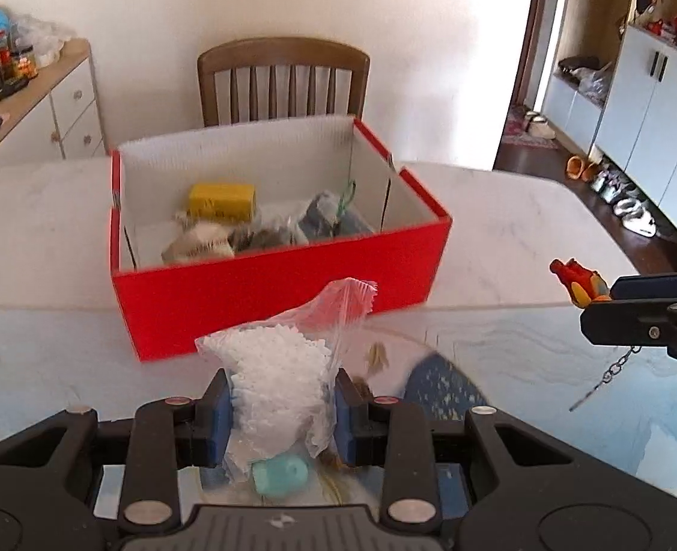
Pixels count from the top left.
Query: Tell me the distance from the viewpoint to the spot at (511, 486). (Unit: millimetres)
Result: I'd estimate 66 millimetres.
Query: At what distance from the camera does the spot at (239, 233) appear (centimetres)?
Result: The camera is 44.6 centimetres from the spot at (239, 233).
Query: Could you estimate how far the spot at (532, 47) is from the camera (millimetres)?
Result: Approximately 2696 millimetres.
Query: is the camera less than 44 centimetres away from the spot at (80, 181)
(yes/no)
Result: no
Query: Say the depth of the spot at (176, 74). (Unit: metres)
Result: Maybe 1.121 metres.
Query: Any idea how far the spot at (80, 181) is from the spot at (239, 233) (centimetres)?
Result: 30.0 centimetres or so.
